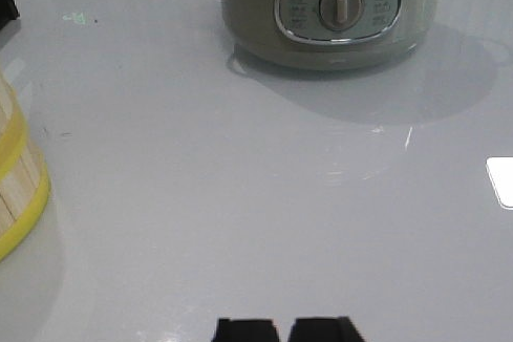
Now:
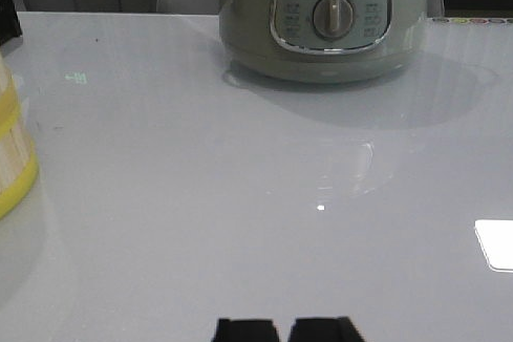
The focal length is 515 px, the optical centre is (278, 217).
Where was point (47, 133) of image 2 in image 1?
[55, 140]
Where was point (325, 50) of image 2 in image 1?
[333, 41]
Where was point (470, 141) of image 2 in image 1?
[482, 136]
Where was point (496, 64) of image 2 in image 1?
[512, 37]
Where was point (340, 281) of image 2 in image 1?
[351, 308]
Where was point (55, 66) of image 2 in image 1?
[56, 56]
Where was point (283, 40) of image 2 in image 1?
[289, 31]
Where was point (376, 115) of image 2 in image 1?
[385, 107]
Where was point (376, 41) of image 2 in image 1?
[385, 29]
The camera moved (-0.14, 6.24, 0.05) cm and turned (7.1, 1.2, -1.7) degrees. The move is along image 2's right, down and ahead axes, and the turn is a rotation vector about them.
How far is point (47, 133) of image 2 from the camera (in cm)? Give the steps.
In image 1: (55, 140)
Lens distortion: small
With the camera's turn undone = (55, 140) rotated by (-7.1, -1.2, 1.7) degrees = (46, 197)
Disparity in y = 197 - 133 = 64 px
Pixels from centre = 197 - 217 = -20 px
Depth = (focal length · move down - pixels from centre · move ahead) / disparity = (515 · 6.24 - (-20) · 0.05) / 64 = (3213.6 - (-1)) / 64 = 3214.6 / 64 = 50.2 cm
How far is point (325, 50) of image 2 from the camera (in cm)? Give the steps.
In image 1: (333, 41)
Lens distortion: small
With the camera's turn undone = (333, 41) rotated by (-7.1, -1.2, 1.7) degrees = (325, 111)
Disparity in y = 111 - 50 = 61 px
Pixels from centre = 111 - 217 = -106 px
Depth = (focal length · move down - pixels from centre · move ahead) / disparity = (515 · 6.24 - (-106) · 0.05) / 61 = (3213.6 - (-5.3)) / 61 = 3218.9 / 61 = 52.8 cm
